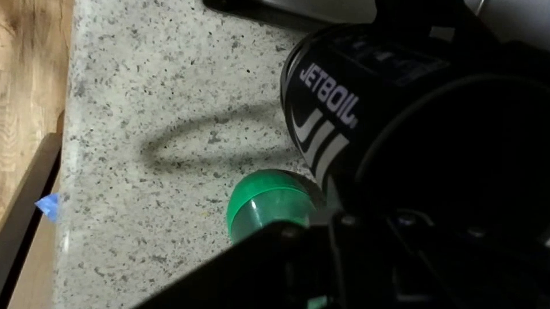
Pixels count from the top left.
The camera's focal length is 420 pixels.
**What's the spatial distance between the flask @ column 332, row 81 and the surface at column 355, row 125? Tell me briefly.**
Close to 3.7 cm.

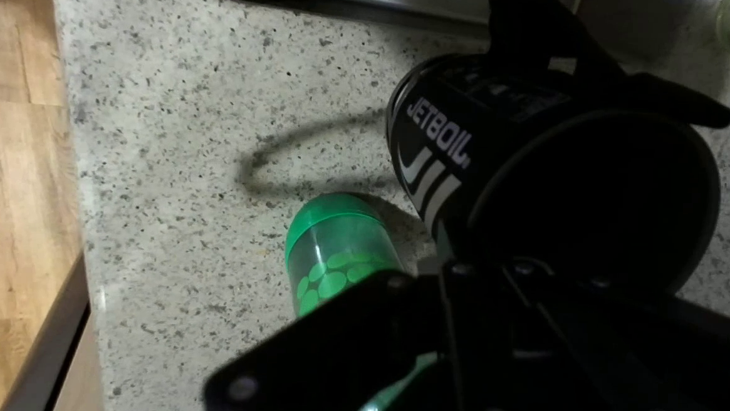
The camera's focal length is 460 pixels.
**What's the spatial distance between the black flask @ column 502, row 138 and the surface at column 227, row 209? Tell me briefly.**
Close to 27.6 cm.

